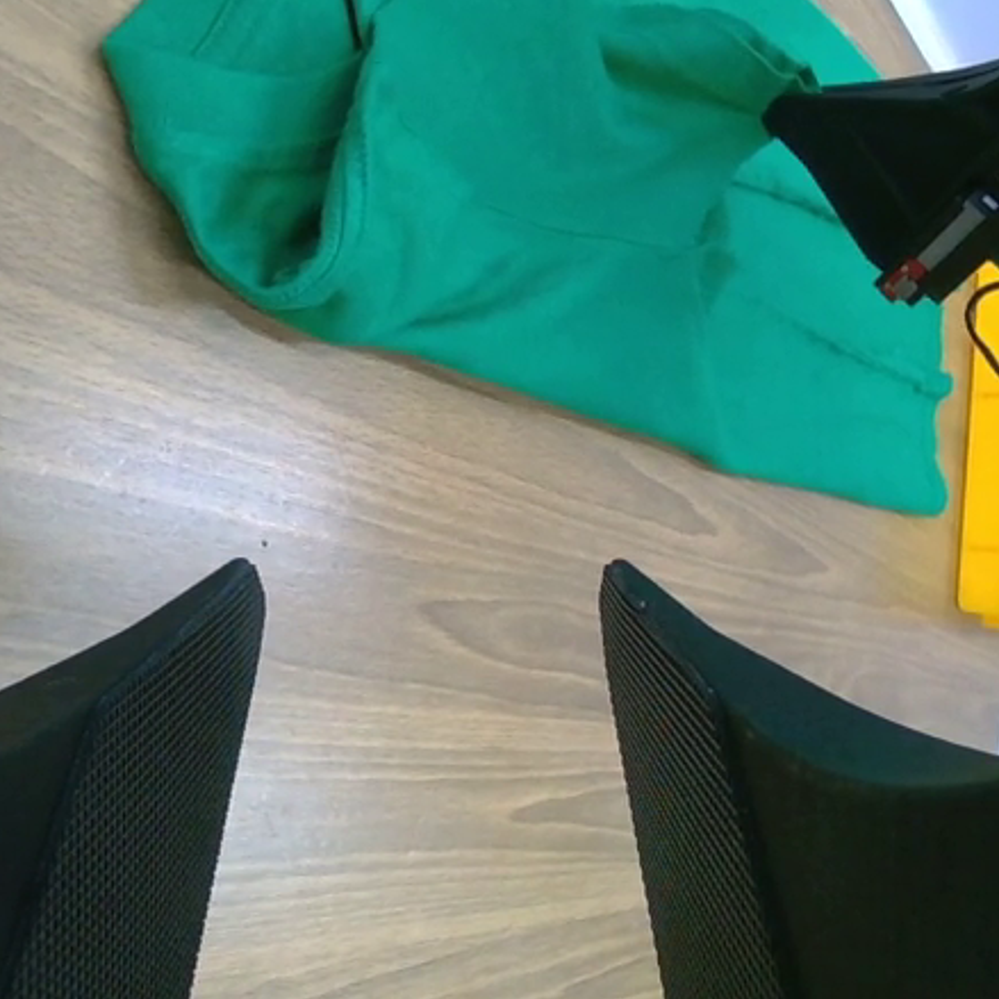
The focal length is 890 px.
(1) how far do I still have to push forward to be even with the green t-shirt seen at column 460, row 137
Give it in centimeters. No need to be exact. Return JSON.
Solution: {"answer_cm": 19}
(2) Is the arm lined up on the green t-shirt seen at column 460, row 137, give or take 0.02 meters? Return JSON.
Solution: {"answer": false}
